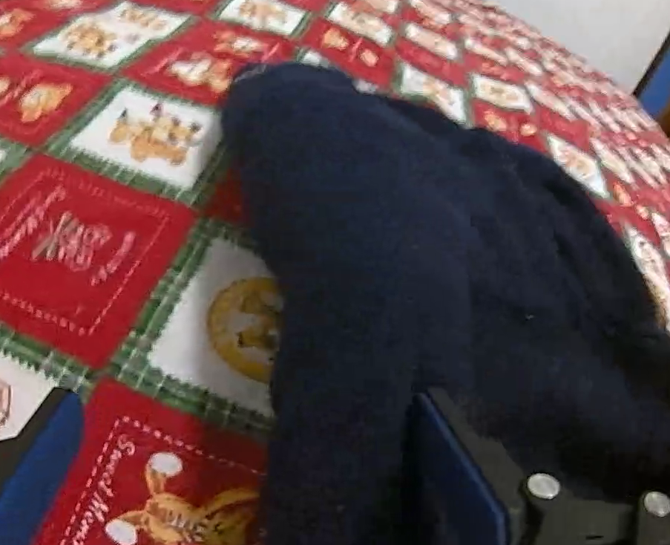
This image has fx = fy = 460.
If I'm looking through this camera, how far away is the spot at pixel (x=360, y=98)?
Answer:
The camera is 208 millimeters from the spot at pixel (x=360, y=98).
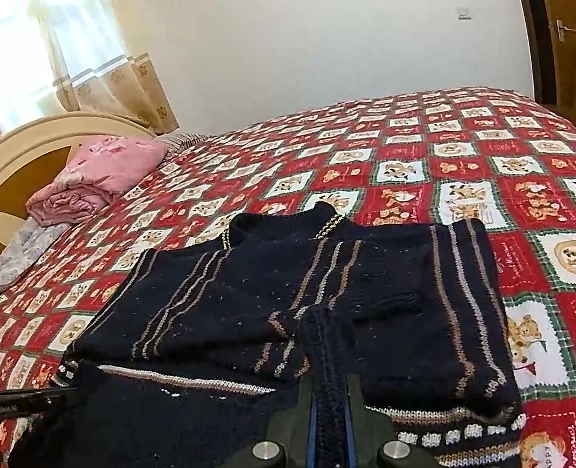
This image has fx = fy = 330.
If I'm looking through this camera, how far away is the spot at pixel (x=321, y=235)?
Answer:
The camera is 351 millimeters from the spot at pixel (x=321, y=235).
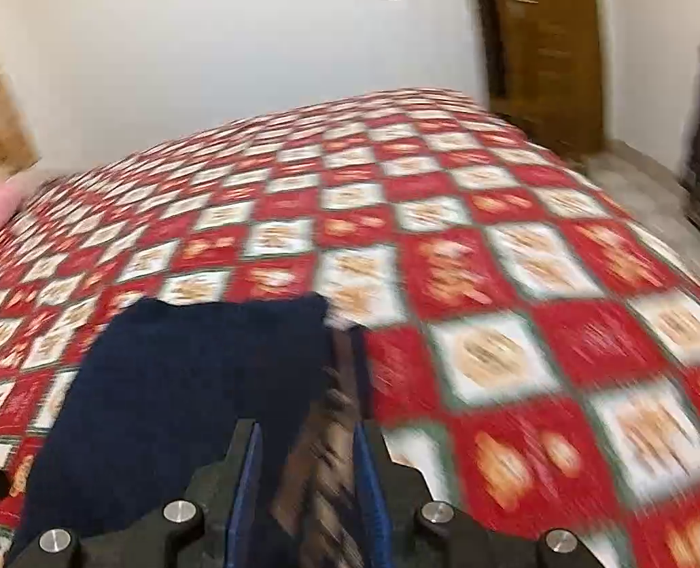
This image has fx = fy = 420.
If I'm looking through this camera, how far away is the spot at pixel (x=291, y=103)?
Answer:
The camera is 2036 millimeters from the spot at pixel (x=291, y=103).
